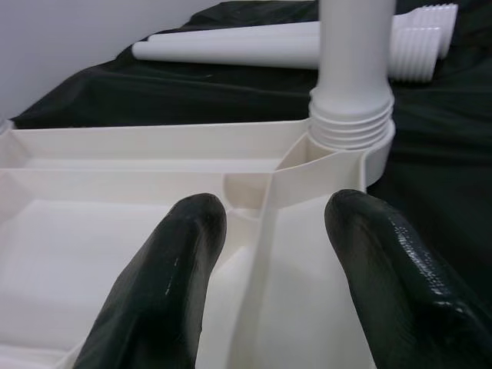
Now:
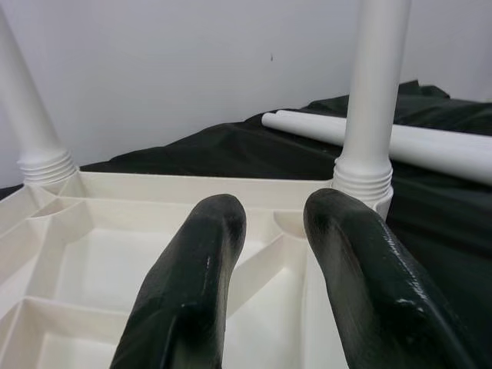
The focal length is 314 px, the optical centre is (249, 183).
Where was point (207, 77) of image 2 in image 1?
[35, 10]
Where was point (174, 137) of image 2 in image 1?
[24, 103]
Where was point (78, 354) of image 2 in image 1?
out of view
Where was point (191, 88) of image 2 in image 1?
[16, 30]
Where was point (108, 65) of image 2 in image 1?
out of view
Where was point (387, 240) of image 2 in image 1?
on the gripper
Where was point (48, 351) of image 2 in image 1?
out of view
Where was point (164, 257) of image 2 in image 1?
on the gripper
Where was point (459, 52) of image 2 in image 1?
out of view
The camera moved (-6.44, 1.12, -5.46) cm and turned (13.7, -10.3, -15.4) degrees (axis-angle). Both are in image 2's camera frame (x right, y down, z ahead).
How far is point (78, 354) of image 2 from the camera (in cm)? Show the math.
In image 1: out of view, so can't triangulate
Depth: about 18.1 cm
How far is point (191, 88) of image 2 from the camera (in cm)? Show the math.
In image 1: (16, 30)
Lens distortion: small
With the camera's turn undone = (16, 30) rotated by (-13.7, 10.3, 15.4) degrees = (139, 85)
Shift in x = 139 - 191 = -52 px
Pixels from centre = 139 - 249 = -110 px
Depth = (focal length * move right - pixels from centre * move ahead) / shift = (314 * (-6.44) - (-110) * (-5.46)) / (-52) = (-2022.16 - 600.6) / (-52) = -2622.76 / (-52) = 50.4 cm
